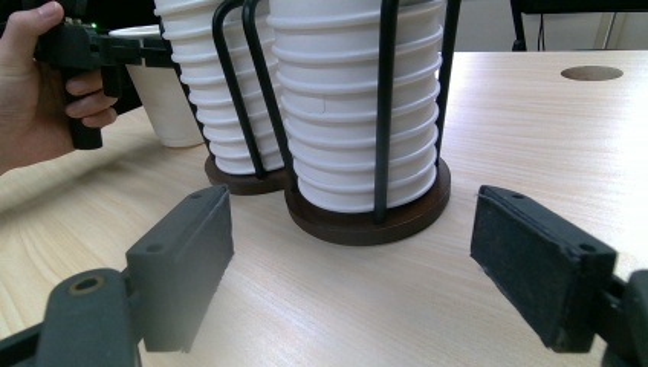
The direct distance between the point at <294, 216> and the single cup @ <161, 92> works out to 19.6 centimeters.
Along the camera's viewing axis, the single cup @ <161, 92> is 30.6 centimeters out.
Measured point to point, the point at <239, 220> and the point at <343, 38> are 13.8 centimeters apart.
